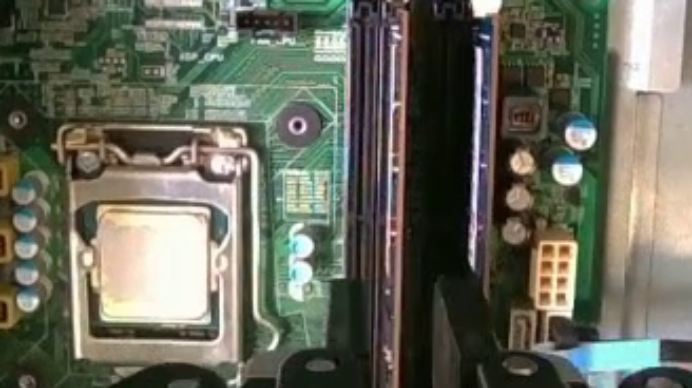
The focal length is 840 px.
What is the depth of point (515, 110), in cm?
21.2
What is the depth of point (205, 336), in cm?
22.6
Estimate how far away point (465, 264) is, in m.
0.207
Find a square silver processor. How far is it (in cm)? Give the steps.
Pixel: (152, 249)
Endpoints: (151, 205), (151, 323)
Span in pixels = 323 − 205 = 118 px
Actual span ≈ 3.3 cm
Depth = focal length × actual span / span in pixels = 840 × 3.3 / 118 = 23.5 cm
